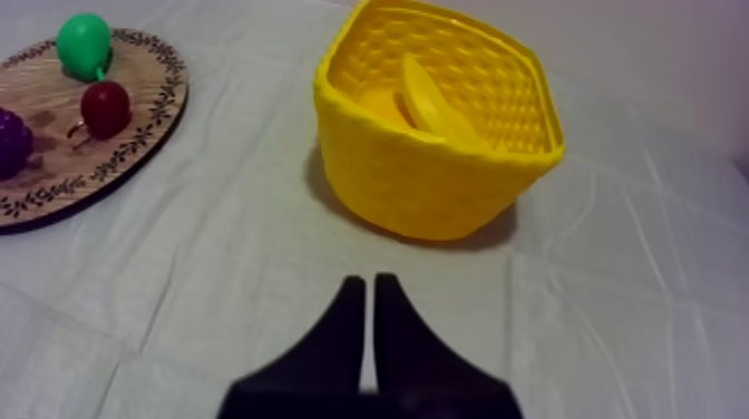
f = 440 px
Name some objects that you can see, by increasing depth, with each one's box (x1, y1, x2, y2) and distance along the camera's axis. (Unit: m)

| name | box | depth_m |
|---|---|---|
| yellow basket | [314, 0, 565, 241] | 0.276 |
| round wooden tray | [0, 29, 188, 234] | 0.279 |
| red toy cherry | [80, 81, 132, 139] | 0.305 |
| green toy pear | [57, 13, 110, 81] | 0.340 |

